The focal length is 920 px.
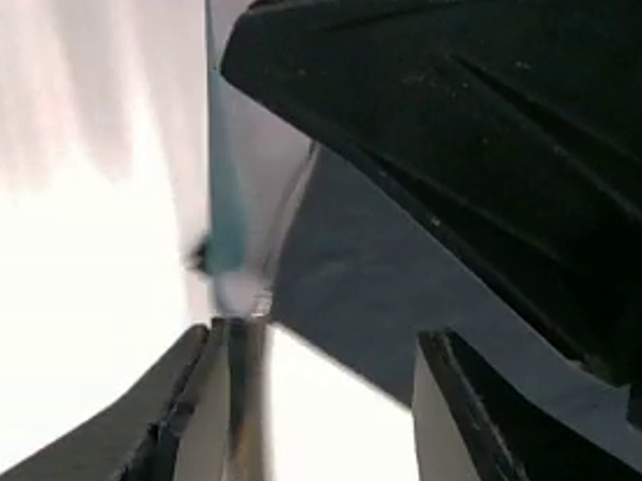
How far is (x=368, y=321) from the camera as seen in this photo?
252mm

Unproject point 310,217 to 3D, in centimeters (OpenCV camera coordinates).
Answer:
(-0.3, -0.6, 23.6)

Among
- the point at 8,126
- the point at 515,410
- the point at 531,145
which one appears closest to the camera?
the point at 515,410

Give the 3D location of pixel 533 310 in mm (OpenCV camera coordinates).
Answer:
(32, 10, 136)

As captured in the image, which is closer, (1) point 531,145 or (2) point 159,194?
(1) point 531,145

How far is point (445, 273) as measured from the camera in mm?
253

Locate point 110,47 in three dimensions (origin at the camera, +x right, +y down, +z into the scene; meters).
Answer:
(-0.048, -0.044, 0.210)

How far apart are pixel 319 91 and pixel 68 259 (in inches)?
4.21

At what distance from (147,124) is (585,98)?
0.12 m

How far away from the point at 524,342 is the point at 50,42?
15.5 centimetres

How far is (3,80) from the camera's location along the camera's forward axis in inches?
8.14

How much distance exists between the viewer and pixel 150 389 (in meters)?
0.12

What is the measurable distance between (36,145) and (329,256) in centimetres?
7.9

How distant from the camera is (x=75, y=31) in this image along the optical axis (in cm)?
20.7

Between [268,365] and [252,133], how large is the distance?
6.8 centimetres

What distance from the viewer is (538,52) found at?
124mm

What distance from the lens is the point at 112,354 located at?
237mm

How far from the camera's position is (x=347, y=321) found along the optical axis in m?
0.25

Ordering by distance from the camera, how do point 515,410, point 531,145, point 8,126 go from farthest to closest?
1. point 8,126
2. point 531,145
3. point 515,410

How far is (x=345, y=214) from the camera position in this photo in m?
0.24

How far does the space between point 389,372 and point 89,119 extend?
0.357 feet

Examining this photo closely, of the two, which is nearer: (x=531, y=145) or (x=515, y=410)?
(x=515, y=410)
